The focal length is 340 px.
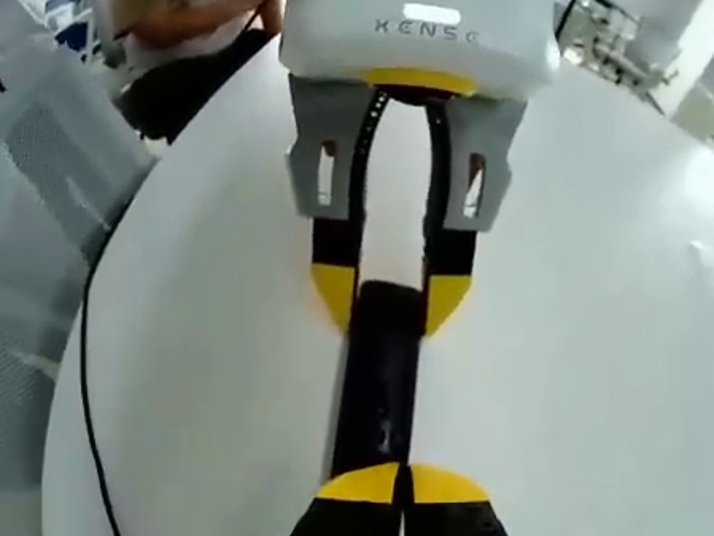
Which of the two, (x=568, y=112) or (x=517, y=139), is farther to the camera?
(x=568, y=112)

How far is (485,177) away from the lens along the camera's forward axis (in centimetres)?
12.6

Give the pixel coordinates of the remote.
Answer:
[374,385]

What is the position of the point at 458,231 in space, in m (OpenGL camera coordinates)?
(0.043, 0.016, -0.140)

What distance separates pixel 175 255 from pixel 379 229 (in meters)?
0.143

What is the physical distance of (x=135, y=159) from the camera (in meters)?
0.259

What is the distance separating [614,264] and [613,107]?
382mm

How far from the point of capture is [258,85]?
1.055 feet

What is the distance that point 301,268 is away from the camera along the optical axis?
0.208m

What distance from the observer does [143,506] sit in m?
0.128

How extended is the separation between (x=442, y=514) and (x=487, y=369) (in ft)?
0.425

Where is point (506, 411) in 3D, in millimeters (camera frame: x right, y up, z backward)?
(84, -81, -166)

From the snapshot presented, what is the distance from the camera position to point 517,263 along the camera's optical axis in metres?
0.217

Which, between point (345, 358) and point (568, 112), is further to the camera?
point (568, 112)

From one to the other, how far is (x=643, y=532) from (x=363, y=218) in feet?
0.933

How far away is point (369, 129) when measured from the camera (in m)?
0.127

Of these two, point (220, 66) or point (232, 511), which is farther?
point (220, 66)

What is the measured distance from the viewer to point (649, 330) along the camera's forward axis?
194mm
